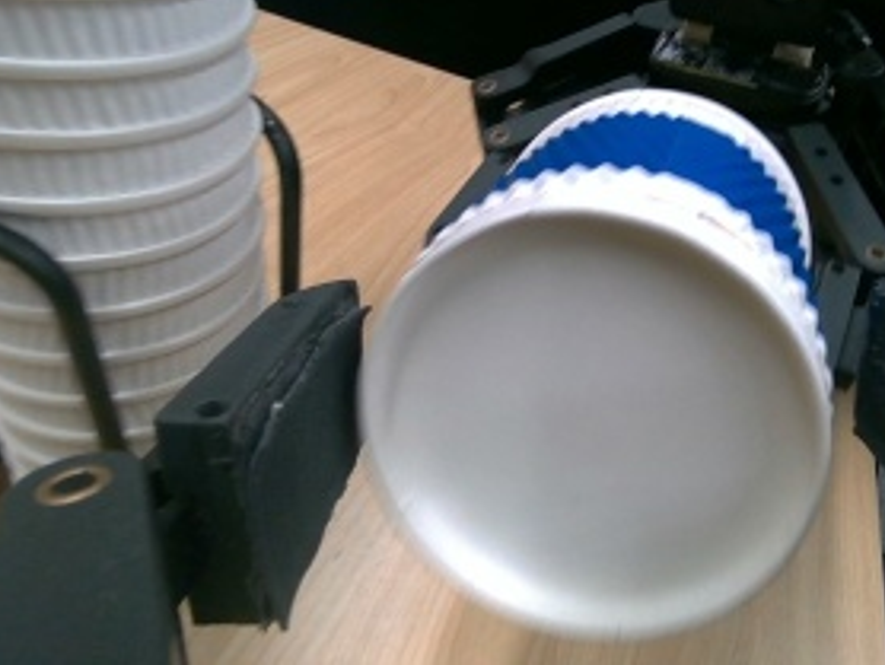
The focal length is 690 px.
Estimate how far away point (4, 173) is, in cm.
13.5
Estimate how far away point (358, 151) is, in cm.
44.1
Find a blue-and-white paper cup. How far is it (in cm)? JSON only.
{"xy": [596, 415], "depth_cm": 7.8}
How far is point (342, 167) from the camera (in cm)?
42.3
